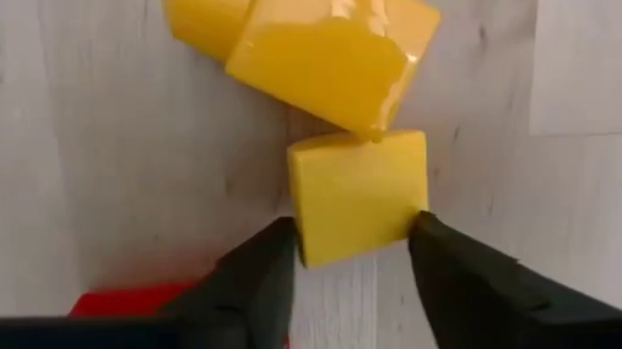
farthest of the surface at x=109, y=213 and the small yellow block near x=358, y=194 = The surface at x=109, y=213
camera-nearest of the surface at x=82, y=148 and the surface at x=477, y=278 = The surface at x=477, y=278
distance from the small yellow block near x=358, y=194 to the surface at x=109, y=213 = 76 millimetres
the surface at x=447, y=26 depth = 116 millimetres
